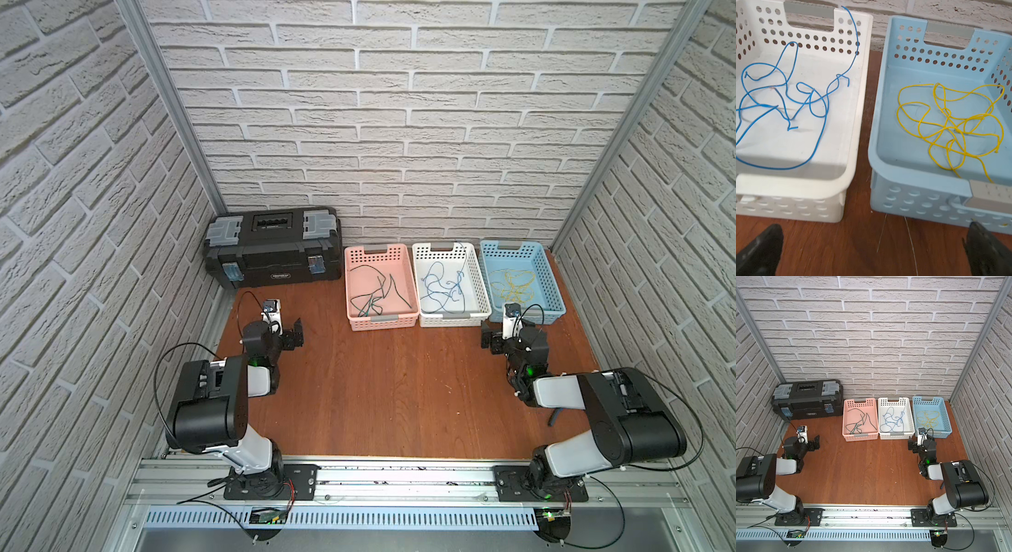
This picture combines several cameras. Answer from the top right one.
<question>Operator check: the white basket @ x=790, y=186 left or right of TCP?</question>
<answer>Left</answer>
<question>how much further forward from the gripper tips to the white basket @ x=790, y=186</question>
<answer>About 0.015 metres</answer>
